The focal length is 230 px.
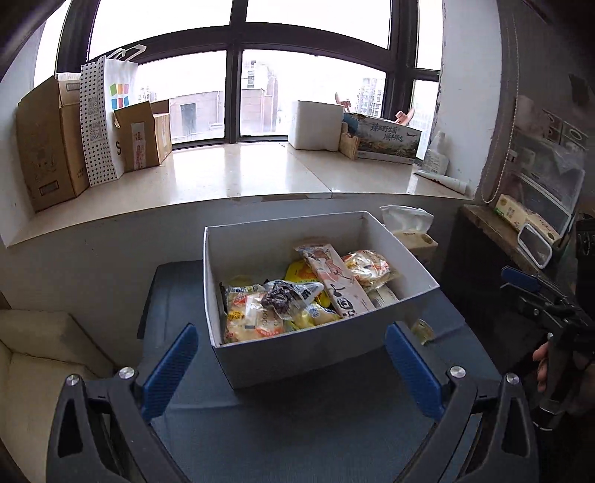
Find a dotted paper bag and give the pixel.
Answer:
(100,123)

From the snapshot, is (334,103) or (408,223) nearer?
(408,223)

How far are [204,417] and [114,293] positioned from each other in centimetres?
41.2

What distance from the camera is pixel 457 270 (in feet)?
2.690

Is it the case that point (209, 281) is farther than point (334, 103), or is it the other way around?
point (334, 103)

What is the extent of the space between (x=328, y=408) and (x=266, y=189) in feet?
1.280

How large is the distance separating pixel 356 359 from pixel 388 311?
108 millimetres

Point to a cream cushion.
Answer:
(45, 353)

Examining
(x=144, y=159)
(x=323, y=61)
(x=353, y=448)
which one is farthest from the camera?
(x=323, y=61)

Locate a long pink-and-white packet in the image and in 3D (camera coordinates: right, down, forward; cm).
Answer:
(334, 282), at (5.9, 3.6, 32.6)

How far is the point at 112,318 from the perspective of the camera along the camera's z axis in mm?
479

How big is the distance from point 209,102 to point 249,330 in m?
0.868

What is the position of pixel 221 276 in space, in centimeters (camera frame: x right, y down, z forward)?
(-12.8, 3.4, 38.9)

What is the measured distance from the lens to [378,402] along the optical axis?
24.9cm

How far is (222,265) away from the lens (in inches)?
14.82

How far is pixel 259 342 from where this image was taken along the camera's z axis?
0.193 metres

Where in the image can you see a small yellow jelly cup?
[422, 330]

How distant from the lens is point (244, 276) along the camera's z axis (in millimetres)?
390

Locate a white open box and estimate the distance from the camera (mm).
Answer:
(316, 356), 255 mm

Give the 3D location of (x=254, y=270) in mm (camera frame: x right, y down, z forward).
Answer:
(-69, 23, 404)

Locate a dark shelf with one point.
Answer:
(494, 230)

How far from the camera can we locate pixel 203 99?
26.98 inches

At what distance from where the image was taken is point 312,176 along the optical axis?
51.5 centimetres
